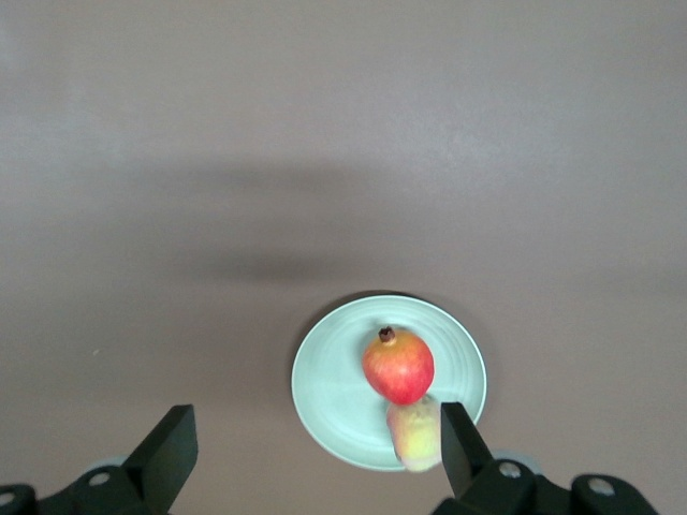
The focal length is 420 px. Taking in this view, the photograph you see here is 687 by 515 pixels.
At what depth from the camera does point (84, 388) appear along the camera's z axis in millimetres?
536

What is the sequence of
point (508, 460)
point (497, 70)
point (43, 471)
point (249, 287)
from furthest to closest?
point (43, 471) → point (249, 287) → point (497, 70) → point (508, 460)

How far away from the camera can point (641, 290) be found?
18.10 inches

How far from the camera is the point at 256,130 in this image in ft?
1.47

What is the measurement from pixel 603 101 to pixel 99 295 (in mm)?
607

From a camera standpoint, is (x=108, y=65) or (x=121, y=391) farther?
(x=121, y=391)

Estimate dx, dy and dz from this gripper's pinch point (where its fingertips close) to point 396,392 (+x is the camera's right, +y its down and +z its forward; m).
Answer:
(0.063, 0.078, 0.265)

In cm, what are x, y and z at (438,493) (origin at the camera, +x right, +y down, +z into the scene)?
(12.1, 30.6, 53.9)

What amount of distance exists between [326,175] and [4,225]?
393 mm

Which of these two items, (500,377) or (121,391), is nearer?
(500,377)

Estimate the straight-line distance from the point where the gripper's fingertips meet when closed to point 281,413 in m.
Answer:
0.39

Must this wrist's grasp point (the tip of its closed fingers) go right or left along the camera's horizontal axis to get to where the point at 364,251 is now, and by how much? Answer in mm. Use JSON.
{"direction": "right", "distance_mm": 32}

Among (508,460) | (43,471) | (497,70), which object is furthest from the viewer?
(43,471)

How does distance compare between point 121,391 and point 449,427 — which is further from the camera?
point 121,391

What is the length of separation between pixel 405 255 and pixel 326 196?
0.360 ft

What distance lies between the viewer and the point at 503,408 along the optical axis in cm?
50.4

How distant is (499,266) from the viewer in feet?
1.52

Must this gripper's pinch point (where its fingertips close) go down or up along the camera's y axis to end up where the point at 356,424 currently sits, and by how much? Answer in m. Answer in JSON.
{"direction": "down", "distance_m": 0.145}

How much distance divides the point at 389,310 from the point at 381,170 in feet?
0.52

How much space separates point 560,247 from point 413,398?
231 mm

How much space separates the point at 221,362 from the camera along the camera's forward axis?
0.51 m

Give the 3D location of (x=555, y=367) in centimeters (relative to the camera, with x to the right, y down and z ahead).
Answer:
(24.7, 12.8, 48.7)

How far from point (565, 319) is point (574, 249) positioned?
0.08m

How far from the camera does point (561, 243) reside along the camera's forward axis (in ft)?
1.49

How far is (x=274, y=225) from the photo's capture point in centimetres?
47.1

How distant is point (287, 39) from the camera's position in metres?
0.43

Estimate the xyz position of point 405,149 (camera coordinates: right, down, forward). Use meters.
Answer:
(0.063, -0.117, 0.443)
